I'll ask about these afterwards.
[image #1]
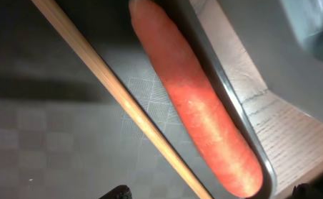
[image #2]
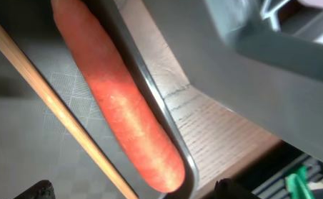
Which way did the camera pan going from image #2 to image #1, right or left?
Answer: Left.
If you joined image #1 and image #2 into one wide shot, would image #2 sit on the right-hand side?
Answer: Yes.
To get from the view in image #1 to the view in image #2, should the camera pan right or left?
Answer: Right.
